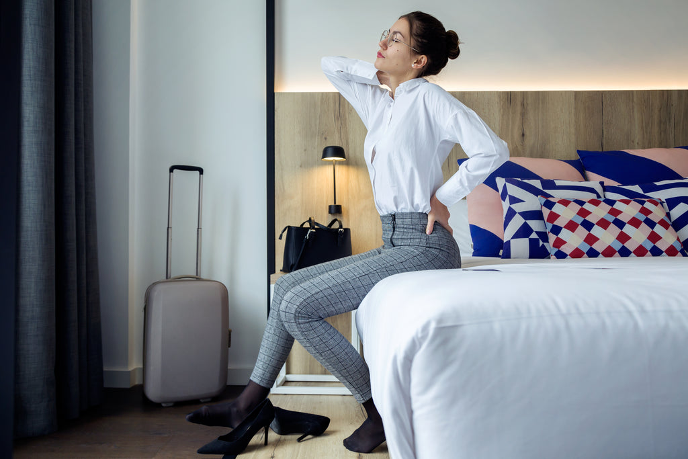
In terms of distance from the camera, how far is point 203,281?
2295mm

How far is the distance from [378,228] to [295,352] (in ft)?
2.65

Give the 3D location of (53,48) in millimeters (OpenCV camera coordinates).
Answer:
(-1250, -781, 1914)

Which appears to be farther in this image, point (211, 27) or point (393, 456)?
point (211, 27)

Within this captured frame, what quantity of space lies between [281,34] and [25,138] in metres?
1.47

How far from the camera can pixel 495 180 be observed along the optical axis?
2.12 metres

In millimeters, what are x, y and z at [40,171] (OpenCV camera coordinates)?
(-1244, -240, 1824)

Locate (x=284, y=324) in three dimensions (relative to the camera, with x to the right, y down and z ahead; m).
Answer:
(-0.17, 0.27, 1.26)

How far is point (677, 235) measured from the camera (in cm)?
181

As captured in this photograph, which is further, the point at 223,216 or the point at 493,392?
the point at 223,216

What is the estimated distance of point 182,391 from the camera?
7.05 ft

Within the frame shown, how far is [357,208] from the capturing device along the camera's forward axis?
8.32ft

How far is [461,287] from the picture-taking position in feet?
2.35

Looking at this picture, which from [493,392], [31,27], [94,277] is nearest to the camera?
[493,392]

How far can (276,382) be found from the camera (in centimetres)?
214

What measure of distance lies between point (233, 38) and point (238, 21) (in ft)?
0.36

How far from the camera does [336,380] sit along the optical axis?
2.28m

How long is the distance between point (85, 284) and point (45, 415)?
1.92 feet

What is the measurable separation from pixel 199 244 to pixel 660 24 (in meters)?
2.99

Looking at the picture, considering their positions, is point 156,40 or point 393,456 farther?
point 156,40

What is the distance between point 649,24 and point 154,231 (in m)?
3.17

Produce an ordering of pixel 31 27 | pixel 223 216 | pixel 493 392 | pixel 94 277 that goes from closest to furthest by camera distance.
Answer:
pixel 493 392, pixel 31 27, pixel 94 277, pixel 223 216

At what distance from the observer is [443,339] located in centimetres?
63
